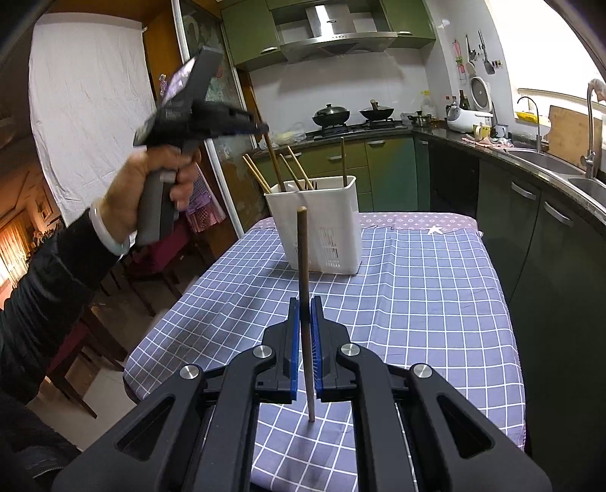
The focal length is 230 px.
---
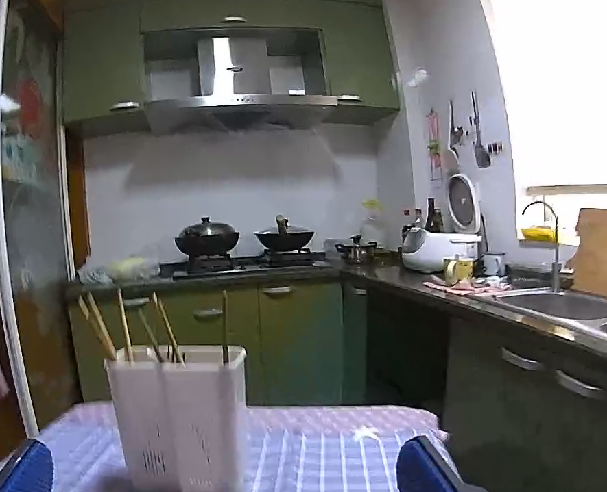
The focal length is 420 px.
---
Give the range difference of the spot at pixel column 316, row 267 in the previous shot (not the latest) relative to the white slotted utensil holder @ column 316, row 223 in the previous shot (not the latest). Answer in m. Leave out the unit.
0.06
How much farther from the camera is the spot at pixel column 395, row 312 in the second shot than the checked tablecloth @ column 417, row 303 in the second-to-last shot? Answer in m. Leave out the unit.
1.16
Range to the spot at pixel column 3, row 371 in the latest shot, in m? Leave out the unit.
1.14
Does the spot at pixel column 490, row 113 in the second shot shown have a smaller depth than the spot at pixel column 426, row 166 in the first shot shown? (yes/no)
no
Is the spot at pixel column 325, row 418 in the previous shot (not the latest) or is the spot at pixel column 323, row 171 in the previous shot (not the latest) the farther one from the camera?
spot at pixel column 323, row 171 in the previous shot (not the latest)
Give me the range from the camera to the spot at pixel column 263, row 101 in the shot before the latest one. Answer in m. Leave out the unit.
1.94
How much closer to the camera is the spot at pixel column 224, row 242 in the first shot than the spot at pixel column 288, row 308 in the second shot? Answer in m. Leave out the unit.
0.37
